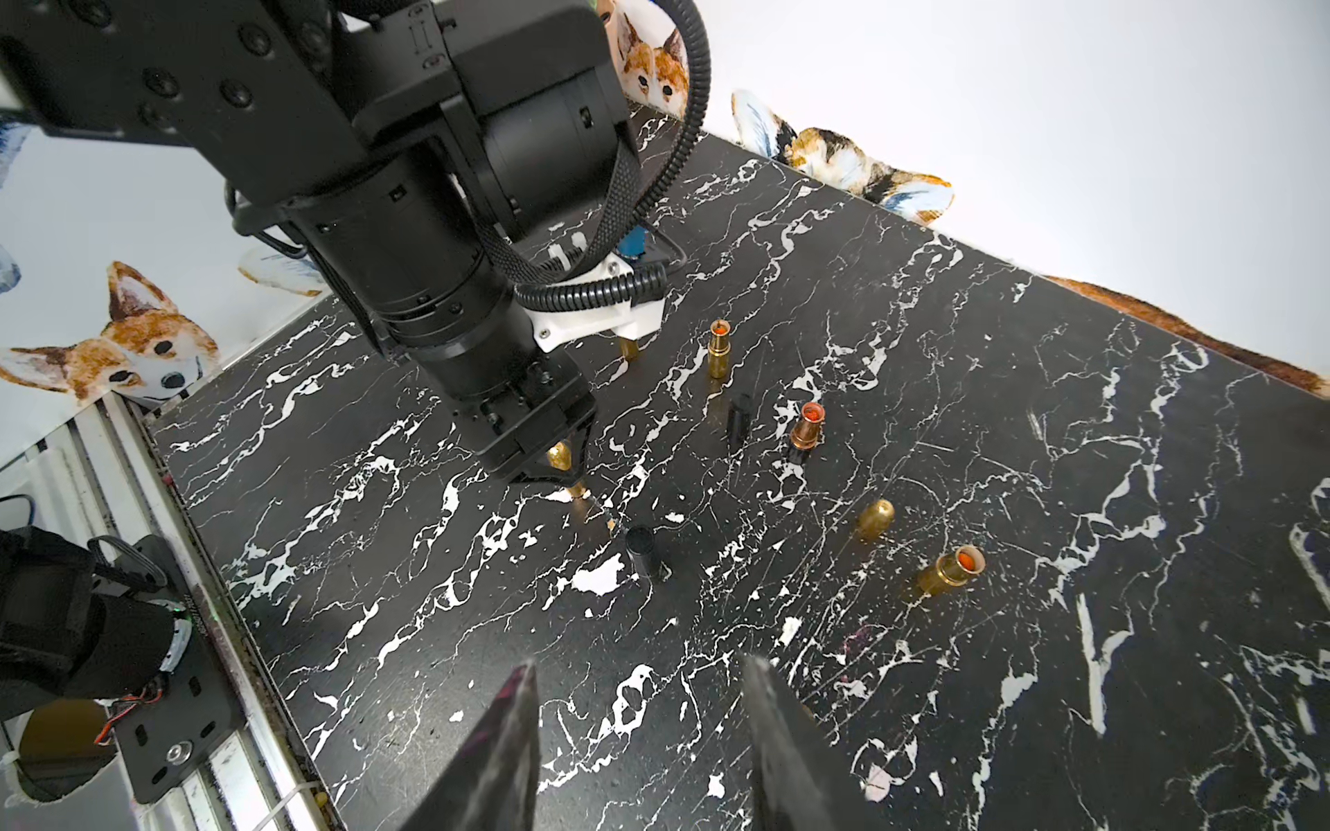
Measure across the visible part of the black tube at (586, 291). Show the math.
True size ≈ 6.1 cm
Endpoints: (518, 302), (666, 279)
Apparent size = √((666 - 518)² + (302 - 279)²) = 150 px
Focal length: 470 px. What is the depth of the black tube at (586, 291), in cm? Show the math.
Distance from the camera = focal length × true size / apparent size = 470 × 6.1 / 150 = 19.1 cm
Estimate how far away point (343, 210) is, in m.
0.145
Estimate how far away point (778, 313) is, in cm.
47.2
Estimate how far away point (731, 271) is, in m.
0.507
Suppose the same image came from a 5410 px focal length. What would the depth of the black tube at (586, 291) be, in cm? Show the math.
Distance from the camera = focal length × true size / apparent size = 5410 × 6.1 / 150 = 220.0 cm
